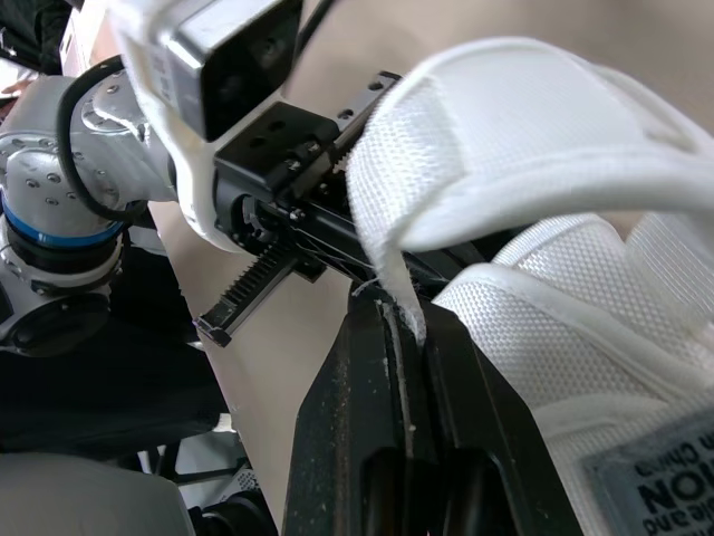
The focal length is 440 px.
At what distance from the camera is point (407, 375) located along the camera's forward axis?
0.066m

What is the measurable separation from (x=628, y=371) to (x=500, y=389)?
0.139 ft

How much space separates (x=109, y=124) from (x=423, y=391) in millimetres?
174

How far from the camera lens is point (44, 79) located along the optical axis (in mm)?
208

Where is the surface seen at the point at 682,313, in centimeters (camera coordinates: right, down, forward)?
(6.7, 0.9, 9.0)

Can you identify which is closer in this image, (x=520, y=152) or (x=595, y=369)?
(x=520, y=152)

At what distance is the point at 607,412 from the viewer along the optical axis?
9.0 centimetres

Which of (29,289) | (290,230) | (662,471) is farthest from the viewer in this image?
(29,289)

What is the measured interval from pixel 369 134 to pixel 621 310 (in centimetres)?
6.5

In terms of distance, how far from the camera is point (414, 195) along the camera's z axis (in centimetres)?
6.3

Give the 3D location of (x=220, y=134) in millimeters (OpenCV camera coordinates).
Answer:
(-43, -42, 135)

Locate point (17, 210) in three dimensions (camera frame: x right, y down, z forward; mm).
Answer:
(-167, -29, 212)

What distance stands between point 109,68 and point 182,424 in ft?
2.576

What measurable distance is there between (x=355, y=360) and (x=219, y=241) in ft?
0.403

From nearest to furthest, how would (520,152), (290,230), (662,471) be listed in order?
(520,152), (662,471), (290,230)

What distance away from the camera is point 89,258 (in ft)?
0.816

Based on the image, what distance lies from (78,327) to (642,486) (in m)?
0.317

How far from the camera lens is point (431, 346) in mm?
70

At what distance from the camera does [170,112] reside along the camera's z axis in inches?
5.08

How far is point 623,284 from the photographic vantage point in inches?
3.72

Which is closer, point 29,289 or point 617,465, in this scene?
point 617,465

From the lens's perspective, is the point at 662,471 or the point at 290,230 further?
the point at 290,230

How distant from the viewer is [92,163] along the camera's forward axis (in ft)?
0.622
